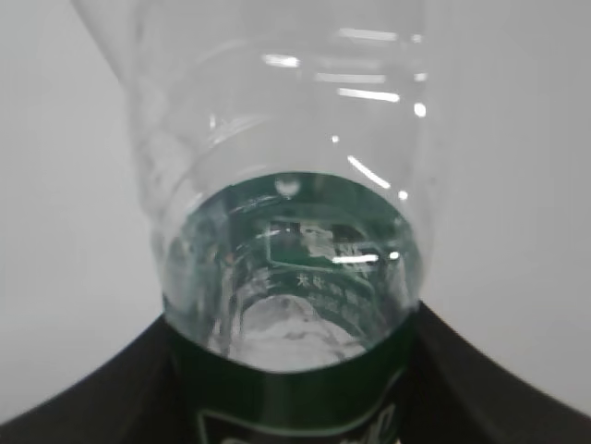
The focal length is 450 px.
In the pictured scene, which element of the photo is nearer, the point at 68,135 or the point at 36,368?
the point at 36,368

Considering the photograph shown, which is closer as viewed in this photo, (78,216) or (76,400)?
(76,400)

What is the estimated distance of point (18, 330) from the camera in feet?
0.91

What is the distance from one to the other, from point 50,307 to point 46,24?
0.35 m

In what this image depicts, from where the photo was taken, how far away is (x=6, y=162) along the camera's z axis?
13.76 inches

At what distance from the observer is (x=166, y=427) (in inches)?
3.22

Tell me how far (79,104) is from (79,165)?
0.222ft

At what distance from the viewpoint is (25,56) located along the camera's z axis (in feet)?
1.47

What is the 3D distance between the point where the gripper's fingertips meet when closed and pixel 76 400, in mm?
61

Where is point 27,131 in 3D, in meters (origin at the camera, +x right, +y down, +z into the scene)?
(-0.231, -0.063, 0.390)

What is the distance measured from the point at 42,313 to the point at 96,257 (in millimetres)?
79

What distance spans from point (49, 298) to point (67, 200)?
0.10m

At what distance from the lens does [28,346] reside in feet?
0.91

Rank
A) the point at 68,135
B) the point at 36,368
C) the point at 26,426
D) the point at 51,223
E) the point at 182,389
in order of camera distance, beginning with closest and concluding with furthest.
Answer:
the point at 26,426
the point at 182,389
the point at 36,368
the point at 51,223
the point at 68,135

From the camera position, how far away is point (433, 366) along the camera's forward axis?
0.08 m

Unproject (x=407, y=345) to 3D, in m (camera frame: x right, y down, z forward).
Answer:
(0.023, 0.029, 0.095)

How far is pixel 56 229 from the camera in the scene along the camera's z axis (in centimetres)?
35.3

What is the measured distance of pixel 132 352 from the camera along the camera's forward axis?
0.280 feet

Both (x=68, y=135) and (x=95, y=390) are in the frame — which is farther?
(x=68, y=135)

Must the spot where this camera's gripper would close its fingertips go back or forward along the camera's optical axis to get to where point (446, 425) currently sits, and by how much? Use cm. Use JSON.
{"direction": "back", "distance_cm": 4.8}

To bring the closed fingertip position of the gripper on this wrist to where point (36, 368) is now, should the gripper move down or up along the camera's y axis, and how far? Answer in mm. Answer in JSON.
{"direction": "down", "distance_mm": 72}

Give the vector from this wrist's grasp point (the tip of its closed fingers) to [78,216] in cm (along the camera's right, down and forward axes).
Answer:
(-18.2, -1.6, 26.1)

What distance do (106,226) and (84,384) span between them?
1.171ft

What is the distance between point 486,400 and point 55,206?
0.37 m

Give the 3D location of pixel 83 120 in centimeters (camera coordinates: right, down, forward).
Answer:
(-20.5, -8.1, 43.8)

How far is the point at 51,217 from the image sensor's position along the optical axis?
355 mm

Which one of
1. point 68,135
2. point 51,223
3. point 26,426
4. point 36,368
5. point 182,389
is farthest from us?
point 68,135
